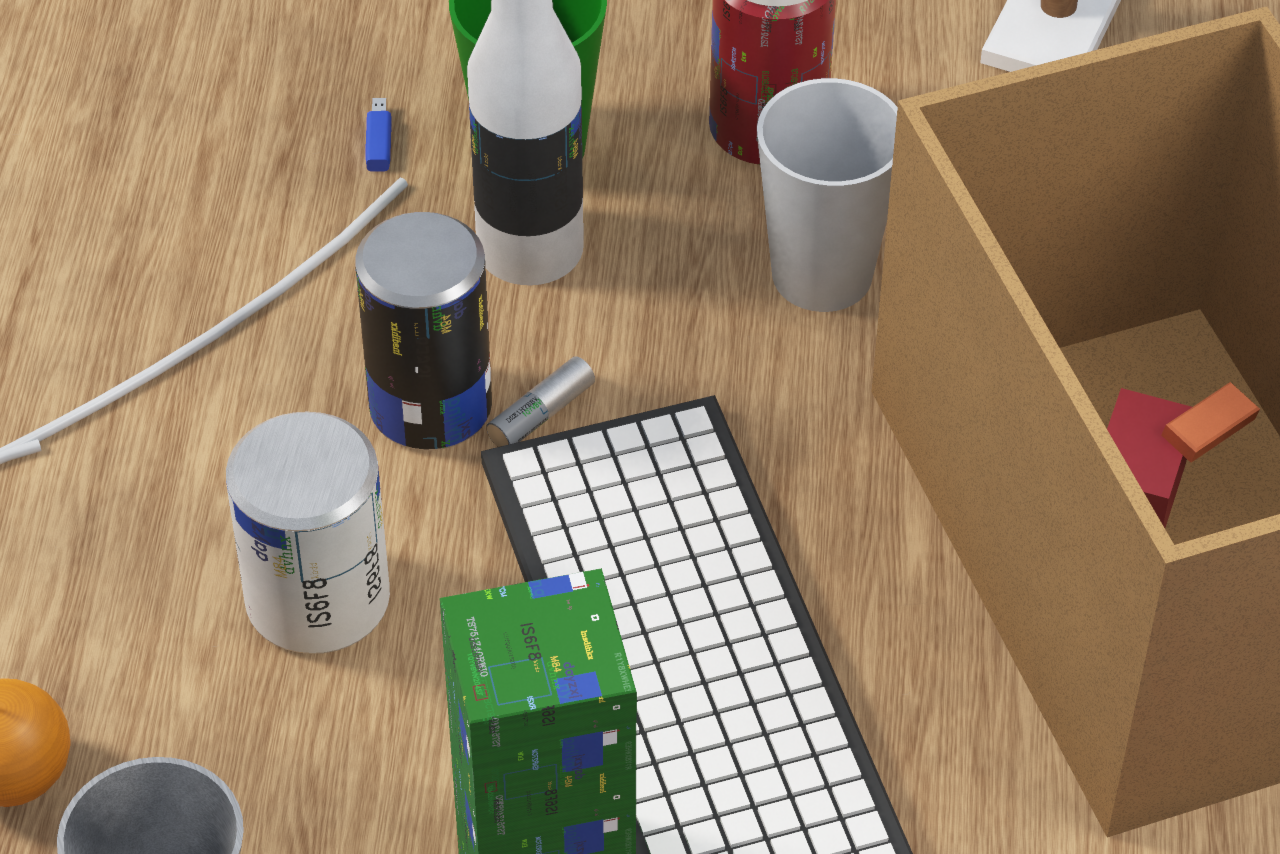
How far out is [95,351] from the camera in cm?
175.5

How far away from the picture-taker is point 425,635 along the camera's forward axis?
1634 mm

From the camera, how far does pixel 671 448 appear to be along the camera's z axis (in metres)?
1.691

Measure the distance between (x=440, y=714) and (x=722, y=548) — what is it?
0.558 feet

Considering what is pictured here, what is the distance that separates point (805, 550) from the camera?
1669 millimetres

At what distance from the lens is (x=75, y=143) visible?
73.05 inches

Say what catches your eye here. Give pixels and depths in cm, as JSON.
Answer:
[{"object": "cup", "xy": [820, 215], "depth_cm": 170.3}, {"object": "can", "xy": [309, 531], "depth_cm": 154.4}]

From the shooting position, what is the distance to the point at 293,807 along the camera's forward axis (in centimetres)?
156.8

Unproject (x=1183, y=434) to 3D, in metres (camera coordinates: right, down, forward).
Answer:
(0.278, 0.004, 1.644)

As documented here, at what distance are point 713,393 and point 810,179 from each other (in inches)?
5.25

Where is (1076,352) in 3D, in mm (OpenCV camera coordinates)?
(238, -41, 1753)

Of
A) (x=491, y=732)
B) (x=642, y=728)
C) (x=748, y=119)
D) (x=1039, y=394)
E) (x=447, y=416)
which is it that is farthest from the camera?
(x=748, y=119)

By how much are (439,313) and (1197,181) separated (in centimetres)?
40.5

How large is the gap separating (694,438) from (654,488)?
4.0cm

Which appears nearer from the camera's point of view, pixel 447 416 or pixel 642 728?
pixel 642 728

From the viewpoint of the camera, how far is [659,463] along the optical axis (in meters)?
1.684

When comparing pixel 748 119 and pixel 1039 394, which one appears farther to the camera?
pixel 748 119

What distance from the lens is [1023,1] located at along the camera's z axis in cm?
191.2
